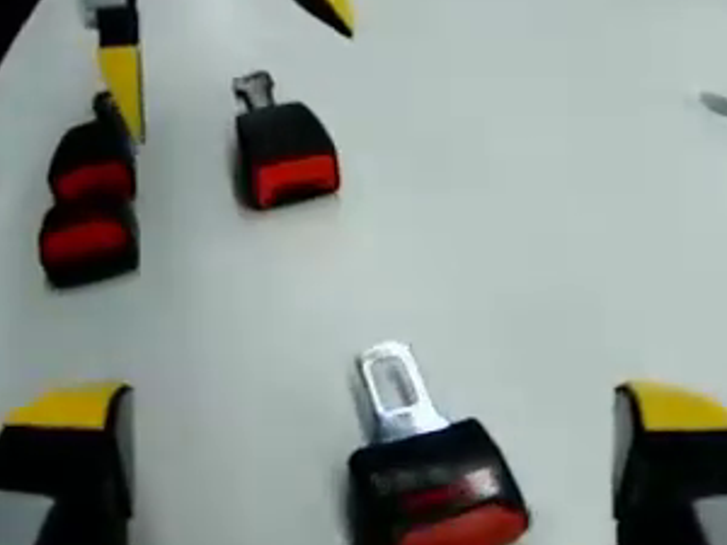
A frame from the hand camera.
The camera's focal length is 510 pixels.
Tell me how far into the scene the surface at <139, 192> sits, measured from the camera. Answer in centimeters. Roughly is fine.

28 cm

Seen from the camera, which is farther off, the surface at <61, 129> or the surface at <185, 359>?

the surface at <61, 129>

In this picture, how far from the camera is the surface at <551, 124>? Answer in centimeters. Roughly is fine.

32 cm

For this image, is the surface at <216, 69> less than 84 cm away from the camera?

yes

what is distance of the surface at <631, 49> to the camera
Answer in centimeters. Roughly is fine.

41 cm

